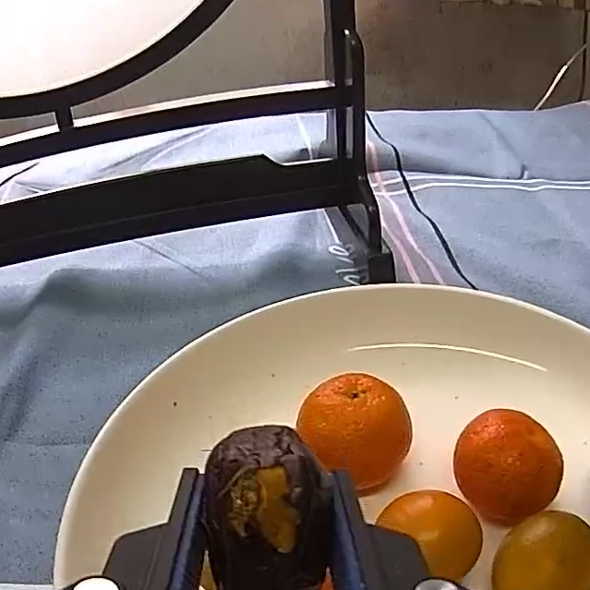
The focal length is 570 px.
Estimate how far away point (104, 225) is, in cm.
34.4
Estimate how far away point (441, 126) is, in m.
0.512
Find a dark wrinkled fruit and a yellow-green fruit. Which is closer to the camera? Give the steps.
Dark wrinkled fruit: at (269, 504), depth: about 9.6 cm
Yellow-green fruit: at (546, 567), depth: about 14.9 cm
Depths: 9.6 < 14.9
Closer: dark wrinkled fruit
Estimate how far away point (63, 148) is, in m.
0.309
